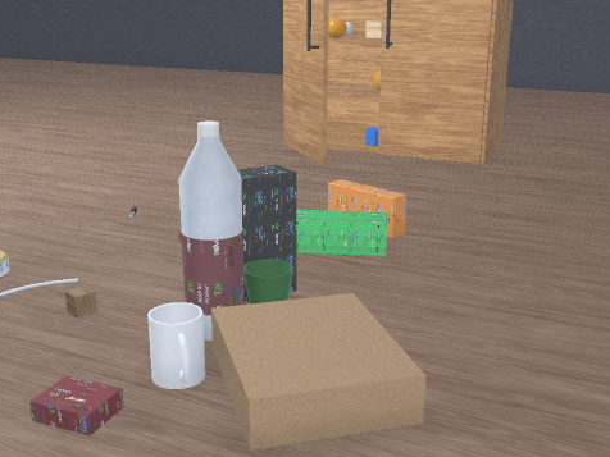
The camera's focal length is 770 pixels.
The distance from the camera to the box seen at (341, 232) is 146 cm.
The estimated depth of the bottle seen at (212, 227) from the camera is 107 cm.
The spot at pixel (303, 279) has a depth from the camera of 135 cm.
